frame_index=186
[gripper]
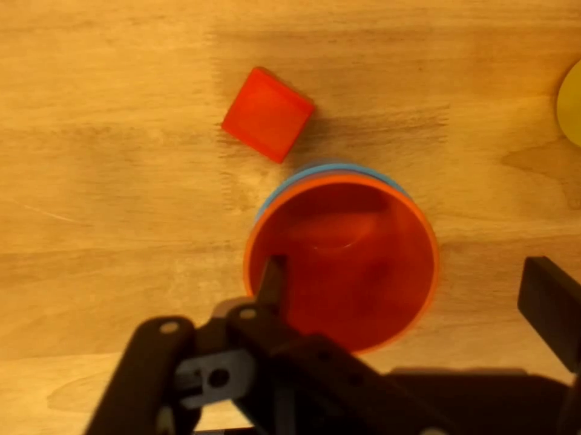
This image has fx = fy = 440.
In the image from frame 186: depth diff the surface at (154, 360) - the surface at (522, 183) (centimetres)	-16.7
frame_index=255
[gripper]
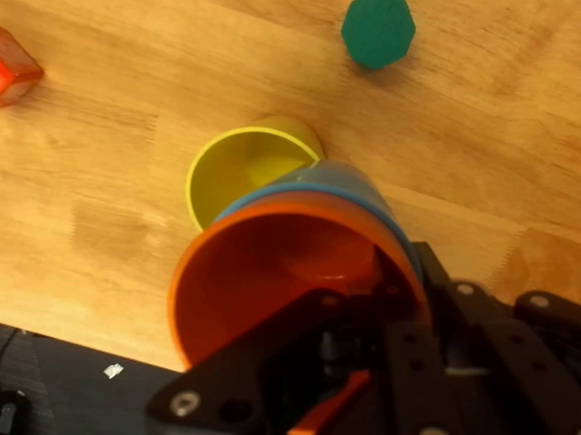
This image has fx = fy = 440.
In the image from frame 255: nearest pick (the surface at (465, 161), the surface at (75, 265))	surface at (465, 161)
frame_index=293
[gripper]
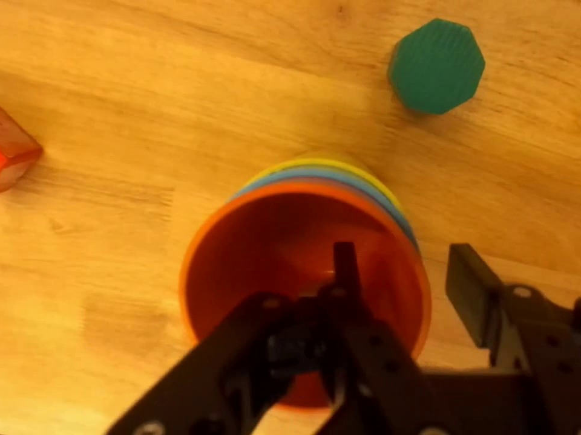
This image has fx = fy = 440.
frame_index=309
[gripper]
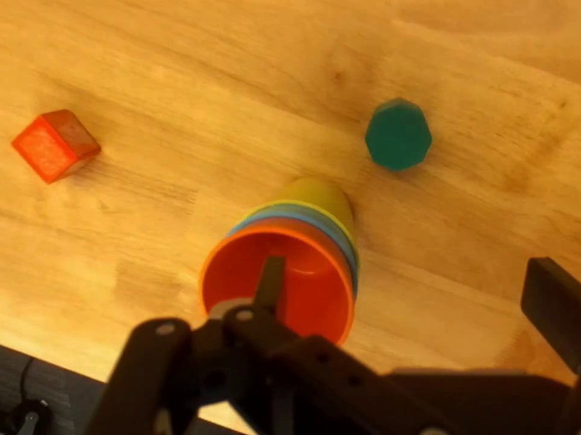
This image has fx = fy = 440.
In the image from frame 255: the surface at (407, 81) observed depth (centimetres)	27.8
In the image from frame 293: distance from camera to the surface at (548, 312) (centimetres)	11.5
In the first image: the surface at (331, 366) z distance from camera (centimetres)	8.8
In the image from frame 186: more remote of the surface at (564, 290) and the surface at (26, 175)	surface at (26, 175)
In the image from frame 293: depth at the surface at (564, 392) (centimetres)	7.6
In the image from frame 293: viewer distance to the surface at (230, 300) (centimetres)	19.7
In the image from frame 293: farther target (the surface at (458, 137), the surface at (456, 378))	surface at (458, 137)
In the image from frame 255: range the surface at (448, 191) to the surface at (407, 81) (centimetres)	8.1
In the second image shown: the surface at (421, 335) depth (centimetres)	9.7
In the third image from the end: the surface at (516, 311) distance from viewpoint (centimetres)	11.7
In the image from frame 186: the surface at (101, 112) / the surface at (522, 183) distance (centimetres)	25.5
